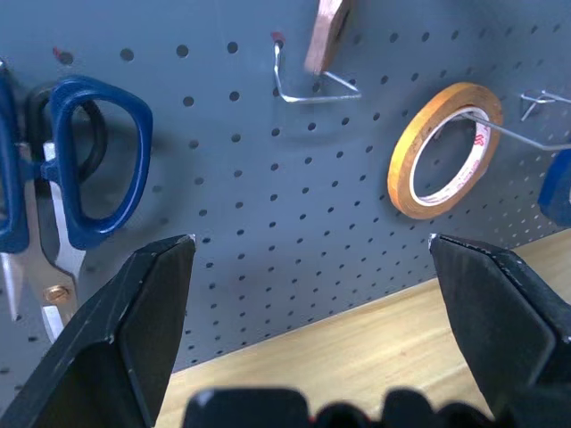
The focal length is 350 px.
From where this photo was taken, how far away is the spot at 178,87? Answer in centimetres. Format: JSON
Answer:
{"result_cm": 17.4}
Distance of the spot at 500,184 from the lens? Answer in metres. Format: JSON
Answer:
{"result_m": 0.340}
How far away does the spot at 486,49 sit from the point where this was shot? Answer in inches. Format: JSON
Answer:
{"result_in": 9.4}
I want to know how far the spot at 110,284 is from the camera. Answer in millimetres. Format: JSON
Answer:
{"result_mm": 72}
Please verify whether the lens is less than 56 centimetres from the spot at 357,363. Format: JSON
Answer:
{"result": true}
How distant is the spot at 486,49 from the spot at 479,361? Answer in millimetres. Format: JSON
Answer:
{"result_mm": 238}
